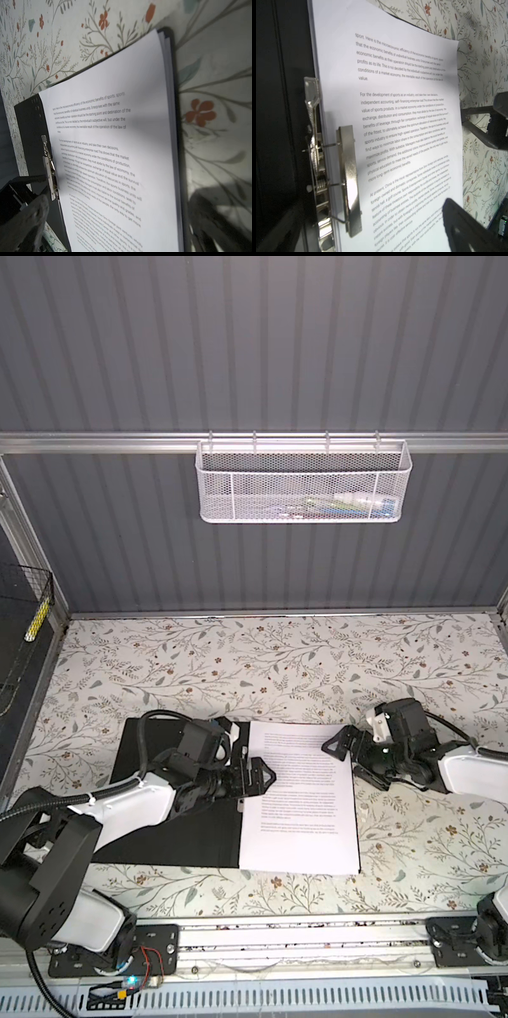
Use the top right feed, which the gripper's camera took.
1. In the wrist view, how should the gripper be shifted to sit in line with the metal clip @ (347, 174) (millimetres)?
left: 16 and up: 16
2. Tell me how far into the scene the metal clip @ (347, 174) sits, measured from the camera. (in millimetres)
97
